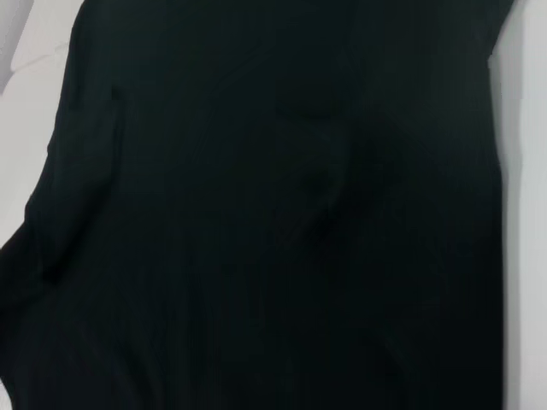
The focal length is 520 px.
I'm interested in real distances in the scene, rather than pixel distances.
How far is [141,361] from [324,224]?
15.8 cm

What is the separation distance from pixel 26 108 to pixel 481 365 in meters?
0.637

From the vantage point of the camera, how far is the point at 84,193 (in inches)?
18.38

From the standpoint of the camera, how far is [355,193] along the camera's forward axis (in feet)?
0.882

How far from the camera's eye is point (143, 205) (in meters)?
0.397

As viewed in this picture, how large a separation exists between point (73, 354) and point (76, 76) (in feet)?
1.047

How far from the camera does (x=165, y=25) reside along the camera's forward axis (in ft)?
1.560

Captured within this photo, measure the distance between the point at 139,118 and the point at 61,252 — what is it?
5.37 inches

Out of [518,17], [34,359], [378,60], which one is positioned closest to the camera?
[518,17]

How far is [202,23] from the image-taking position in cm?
43.1

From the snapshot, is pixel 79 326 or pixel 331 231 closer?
pixel 331 231

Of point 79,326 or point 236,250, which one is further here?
point 79,326

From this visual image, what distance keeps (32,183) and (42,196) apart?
0.179 feet

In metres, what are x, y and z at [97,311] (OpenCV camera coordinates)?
(-0.136, 0.079, 0.392)

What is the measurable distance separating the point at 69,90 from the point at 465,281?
1.613ft

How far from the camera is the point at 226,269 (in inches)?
12.39

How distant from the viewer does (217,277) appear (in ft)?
1.040

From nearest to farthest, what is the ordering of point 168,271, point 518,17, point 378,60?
point 518,17 → point 378,60 → point 168,271

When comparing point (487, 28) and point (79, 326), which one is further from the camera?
point (79, 326)

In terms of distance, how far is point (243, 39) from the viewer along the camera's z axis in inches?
15.07

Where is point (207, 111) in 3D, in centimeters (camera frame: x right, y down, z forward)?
(-5.3, -7.0, 38.2)

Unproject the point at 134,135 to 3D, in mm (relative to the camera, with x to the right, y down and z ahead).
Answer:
(-123, -60, 443)

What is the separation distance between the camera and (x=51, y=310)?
17.20 inches
